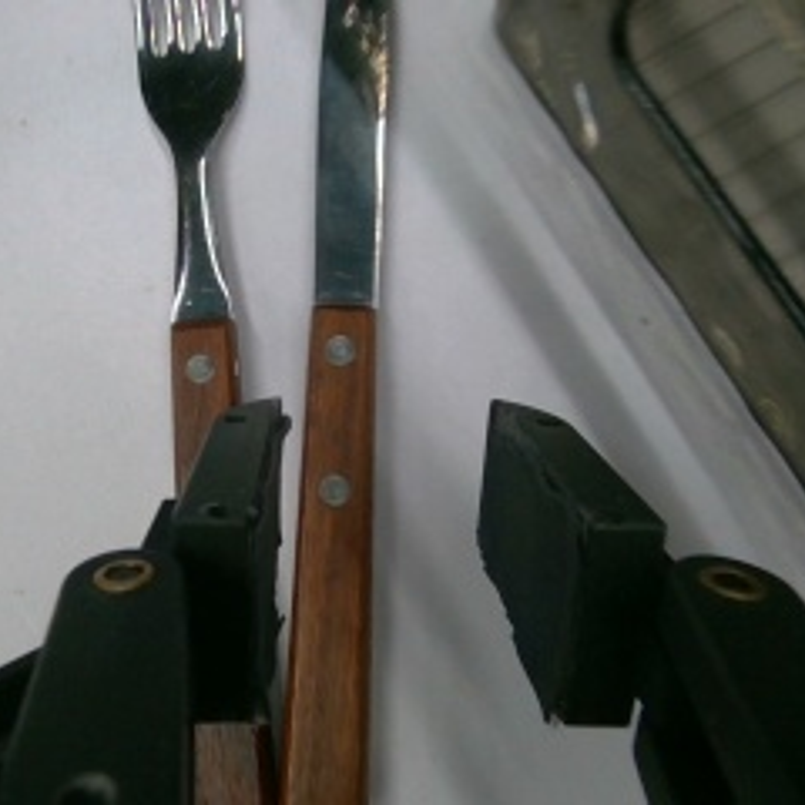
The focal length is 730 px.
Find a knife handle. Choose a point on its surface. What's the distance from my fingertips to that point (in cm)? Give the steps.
Where the fingertips would meet: pixel (369, 445), depth ≈ 11.2 cm
Knife handle: pixel (330, 662), depth ≈ 13.1 cm
Ahead = object depth − fingertip depth = 13.1 − 11.2 = 1.9 cm
Right of the fingertips ≈ -0.5 cm
Down from the fingertips ≈ 4.0 cm
Straight-line distance = √(ahead² + right² + down²) = √(1.9² + (-0.5)² + 4.0²) = 4.5 cm
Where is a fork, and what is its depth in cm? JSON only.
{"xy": [189, 75], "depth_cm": 16.3}
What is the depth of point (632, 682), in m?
0.071
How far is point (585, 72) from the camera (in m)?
0.134
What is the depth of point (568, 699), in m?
0.072
